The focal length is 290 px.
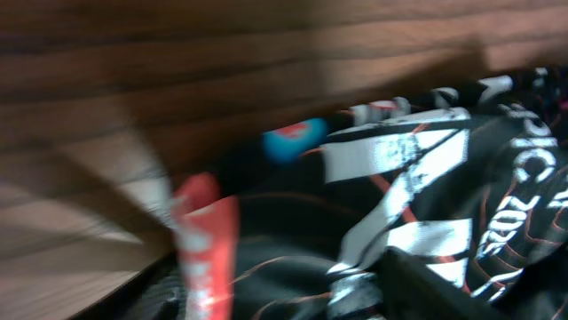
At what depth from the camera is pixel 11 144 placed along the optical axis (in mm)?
62

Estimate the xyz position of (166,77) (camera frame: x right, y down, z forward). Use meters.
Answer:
(-0.029, -0.020, 0.068)

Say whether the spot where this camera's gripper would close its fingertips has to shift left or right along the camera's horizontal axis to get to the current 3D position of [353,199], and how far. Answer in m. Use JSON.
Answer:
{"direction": "right", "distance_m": 0.019}

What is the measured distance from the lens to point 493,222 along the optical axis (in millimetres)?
93

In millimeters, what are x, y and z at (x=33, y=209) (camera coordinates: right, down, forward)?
(-62, 12, 70)

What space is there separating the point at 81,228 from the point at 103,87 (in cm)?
4.0

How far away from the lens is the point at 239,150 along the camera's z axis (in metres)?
0.08

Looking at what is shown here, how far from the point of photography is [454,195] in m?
0.09

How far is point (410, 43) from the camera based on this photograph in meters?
0.09

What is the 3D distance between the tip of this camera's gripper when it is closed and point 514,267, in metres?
0.09

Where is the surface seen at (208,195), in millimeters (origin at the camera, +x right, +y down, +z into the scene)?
(-20, 9, 72)

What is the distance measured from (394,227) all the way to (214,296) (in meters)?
0.05

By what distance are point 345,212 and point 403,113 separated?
0.04 meters

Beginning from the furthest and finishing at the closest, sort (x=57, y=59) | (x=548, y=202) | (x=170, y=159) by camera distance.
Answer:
(x=548, y=202) → (x=170, y=159) → (x=57, y=59)

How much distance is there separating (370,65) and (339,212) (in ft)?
0.15

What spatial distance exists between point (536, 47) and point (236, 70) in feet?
0.43

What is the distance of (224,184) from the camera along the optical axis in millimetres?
76

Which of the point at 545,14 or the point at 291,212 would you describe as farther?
the point at 545,14

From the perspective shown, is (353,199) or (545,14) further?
(545,14)

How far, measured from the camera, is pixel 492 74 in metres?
0.12

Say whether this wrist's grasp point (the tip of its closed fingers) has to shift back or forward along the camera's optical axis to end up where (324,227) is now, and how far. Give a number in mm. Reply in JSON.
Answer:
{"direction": "back", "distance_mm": 18}

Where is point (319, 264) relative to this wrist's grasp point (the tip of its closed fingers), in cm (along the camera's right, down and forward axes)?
(1.0, -0.6, -1.8)

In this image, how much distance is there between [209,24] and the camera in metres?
0.07

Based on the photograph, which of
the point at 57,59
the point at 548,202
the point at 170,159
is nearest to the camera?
the point at 57,59

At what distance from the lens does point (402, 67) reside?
9.6 centimetres

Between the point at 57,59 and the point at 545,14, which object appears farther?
the point at 545,14
